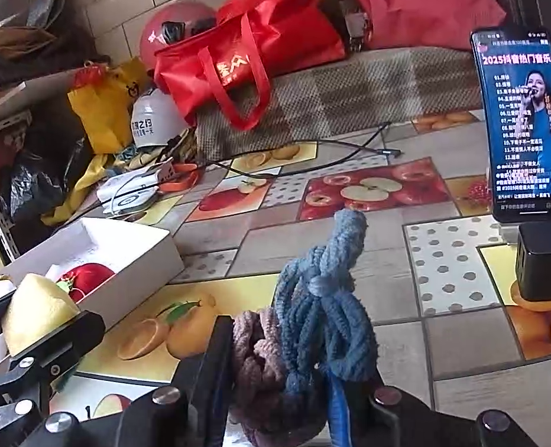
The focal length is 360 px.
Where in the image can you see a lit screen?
[525,122]

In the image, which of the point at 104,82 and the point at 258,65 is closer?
the point at 258,65

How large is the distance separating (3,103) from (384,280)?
103.6 cm

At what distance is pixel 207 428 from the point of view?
0.069 m

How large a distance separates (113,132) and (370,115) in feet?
2.268

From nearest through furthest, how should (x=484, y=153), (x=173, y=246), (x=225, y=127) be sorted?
(x=173, y=246), (x=484, y=153), (x=225, y=127)

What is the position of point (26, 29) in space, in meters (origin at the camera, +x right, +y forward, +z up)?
(-0.749, 0.796, 0.593)

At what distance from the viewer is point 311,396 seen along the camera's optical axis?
9.1cm

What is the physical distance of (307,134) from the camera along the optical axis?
0.737 m

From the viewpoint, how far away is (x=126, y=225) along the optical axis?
1.322 feet

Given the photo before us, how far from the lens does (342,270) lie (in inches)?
3.59

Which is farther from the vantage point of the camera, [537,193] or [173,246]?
[173,246]

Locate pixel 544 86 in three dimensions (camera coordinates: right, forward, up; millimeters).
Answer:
(213, 217, 111)

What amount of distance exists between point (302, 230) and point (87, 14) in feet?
4.020

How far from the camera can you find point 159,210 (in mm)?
548

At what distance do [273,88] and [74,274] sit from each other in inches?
22.10

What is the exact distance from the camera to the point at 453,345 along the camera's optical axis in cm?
18.4

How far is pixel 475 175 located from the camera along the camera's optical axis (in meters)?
0.356
